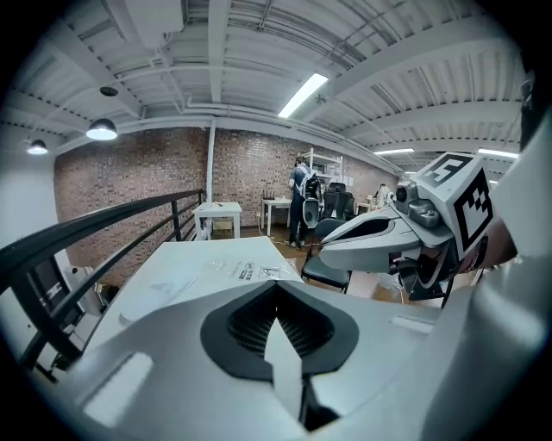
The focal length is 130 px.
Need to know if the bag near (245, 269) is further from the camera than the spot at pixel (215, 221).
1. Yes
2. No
2.
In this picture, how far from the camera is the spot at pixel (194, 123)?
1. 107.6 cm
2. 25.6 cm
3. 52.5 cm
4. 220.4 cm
4.
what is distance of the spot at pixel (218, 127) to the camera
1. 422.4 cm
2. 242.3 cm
2.
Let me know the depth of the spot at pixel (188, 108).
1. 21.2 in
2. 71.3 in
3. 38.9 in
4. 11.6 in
2.
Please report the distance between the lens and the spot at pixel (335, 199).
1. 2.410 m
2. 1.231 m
1.
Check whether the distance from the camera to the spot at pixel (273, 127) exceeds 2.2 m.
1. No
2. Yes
2.
